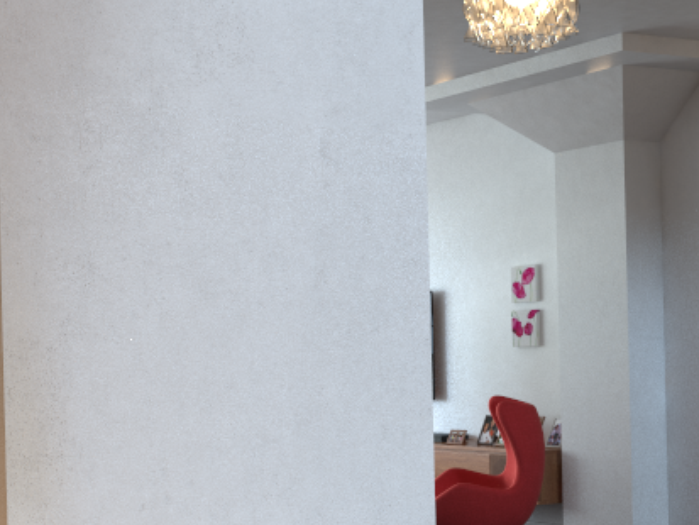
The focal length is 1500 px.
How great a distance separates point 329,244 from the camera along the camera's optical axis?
1905 mm

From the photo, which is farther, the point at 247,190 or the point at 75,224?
the point at 247,190

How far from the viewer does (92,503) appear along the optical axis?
5.55 ft

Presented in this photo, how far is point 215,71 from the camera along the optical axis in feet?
5.99

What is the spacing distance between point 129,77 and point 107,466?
456 mm

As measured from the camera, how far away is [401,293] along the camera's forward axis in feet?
6.45

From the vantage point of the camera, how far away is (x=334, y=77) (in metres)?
1.93

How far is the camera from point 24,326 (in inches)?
65.3

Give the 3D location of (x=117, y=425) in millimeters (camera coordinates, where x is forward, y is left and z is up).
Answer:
(1717, 268, -189)

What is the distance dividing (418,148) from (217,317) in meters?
0.38

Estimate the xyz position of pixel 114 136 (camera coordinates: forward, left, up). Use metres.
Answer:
(1.74, 0.27, 0.15)

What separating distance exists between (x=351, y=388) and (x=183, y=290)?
269 mm

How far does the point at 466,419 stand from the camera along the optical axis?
36.6ft

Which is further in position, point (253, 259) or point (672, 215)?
point (672, 215)

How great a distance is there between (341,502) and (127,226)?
17.7 inches

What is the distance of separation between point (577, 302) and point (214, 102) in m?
8.16

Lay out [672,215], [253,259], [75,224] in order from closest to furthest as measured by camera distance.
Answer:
[75,224] < [253,259] < [672,215]

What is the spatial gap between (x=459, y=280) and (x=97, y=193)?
9585 millimetres

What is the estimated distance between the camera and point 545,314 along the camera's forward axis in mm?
10489

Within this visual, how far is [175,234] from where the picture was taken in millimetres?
1779

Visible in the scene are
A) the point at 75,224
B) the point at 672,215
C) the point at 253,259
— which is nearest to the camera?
the point at 75,224

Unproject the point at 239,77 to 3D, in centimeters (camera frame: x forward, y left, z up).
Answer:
(185, 13, 23)
